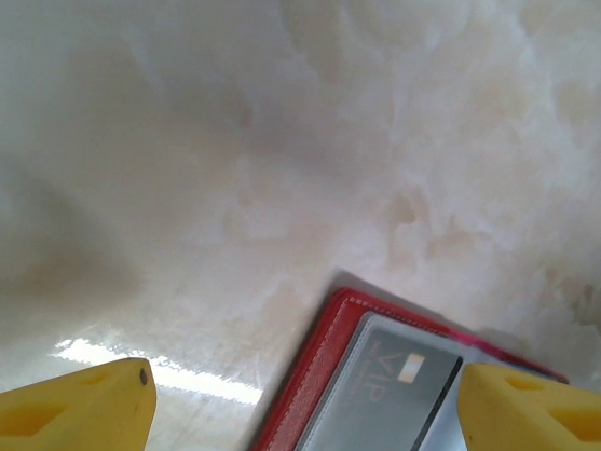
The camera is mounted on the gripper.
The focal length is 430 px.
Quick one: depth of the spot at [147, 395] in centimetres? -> About 9.0 cm
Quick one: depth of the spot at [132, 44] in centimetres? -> About 9.9 cm
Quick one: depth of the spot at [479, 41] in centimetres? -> About 14.2 cm
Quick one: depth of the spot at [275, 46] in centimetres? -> About 11.4 cm
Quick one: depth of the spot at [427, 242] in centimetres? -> About 15.5 cm
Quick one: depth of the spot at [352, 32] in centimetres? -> About 12.2 cm
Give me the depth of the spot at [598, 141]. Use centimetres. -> About 18.3 cm
